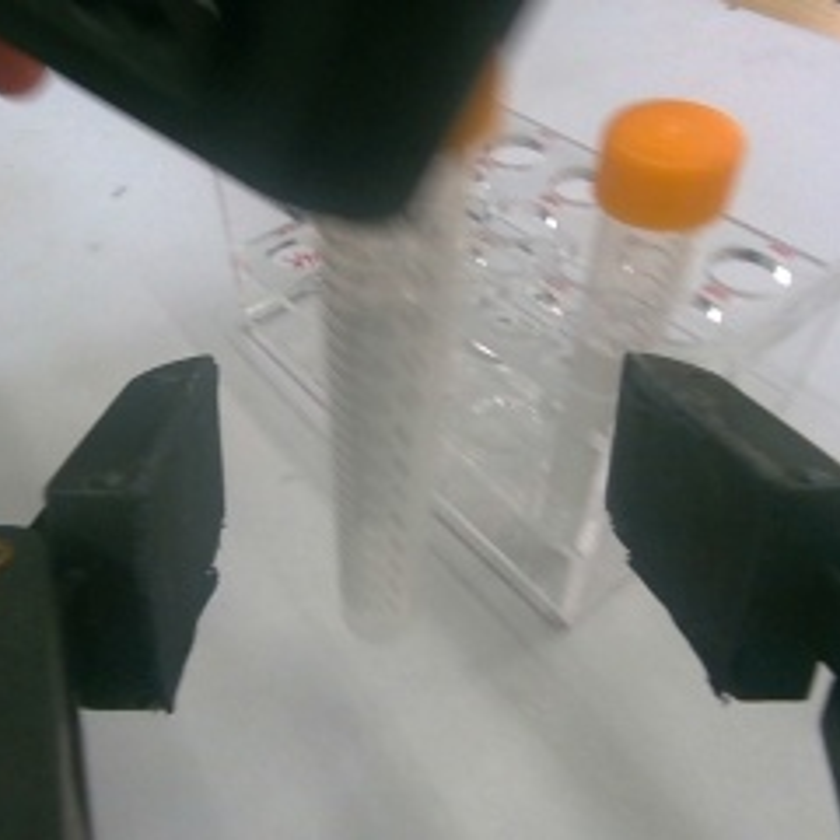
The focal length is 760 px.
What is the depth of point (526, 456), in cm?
17.3
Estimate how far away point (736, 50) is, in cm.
40.0
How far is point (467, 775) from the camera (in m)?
0.170
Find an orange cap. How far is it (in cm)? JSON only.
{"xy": [670, 141], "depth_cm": 11.2}
